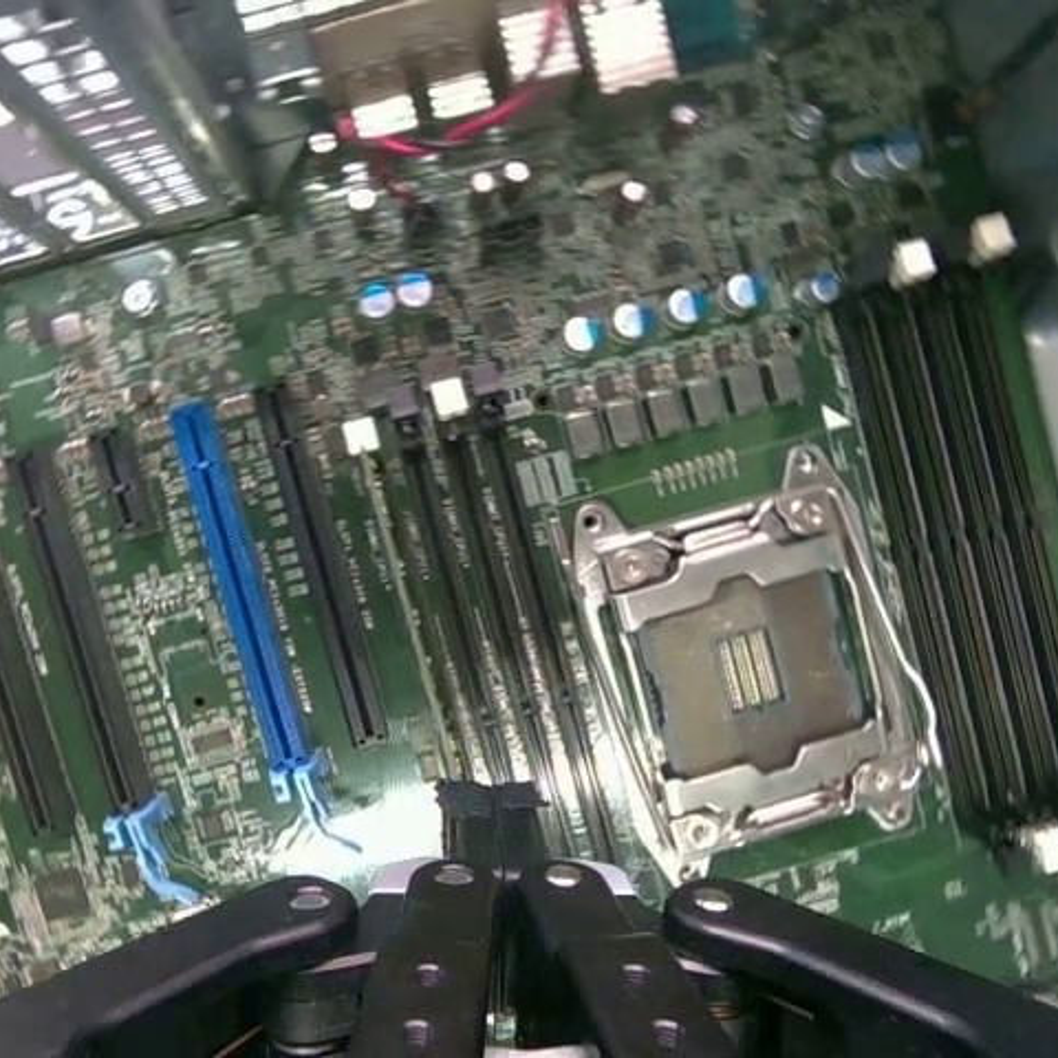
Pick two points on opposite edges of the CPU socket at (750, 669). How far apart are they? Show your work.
Physical span ~ 8.3 cm
Opposite edges: (708, 512), (794, 827)
Apparent span = sqrt((794 - 708)**2 + (827 - 512)**2) = 327 px
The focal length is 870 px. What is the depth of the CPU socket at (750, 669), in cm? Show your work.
Depth = focal length * physical span / apparent span = 870 * 8.3 / 327 = 22.1 cm
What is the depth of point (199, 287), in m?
0.213
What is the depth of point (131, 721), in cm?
21.5
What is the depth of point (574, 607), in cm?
21.8
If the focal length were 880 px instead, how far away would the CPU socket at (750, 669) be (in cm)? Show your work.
Depth = focal length * physical span / apparent span = 880 * 8.3 / 327 = 22.3 cm
